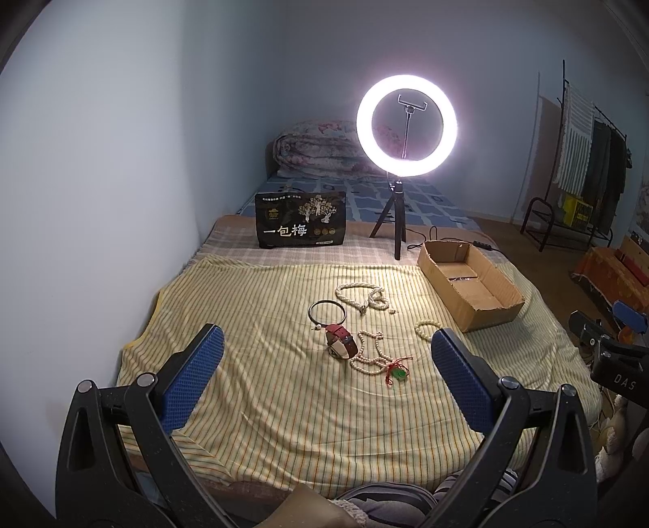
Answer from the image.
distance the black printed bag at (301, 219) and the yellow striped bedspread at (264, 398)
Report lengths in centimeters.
about 44.7 cm
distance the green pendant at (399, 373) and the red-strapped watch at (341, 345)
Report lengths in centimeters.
about 10.6 cm
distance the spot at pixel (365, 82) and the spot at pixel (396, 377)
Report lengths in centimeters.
about 177.0 cm
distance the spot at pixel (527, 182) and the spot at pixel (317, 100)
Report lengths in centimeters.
about 200.1 cm
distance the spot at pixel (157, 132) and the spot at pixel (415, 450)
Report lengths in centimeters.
about 70.5 cm
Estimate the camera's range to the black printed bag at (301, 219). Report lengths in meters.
about 0.641 m
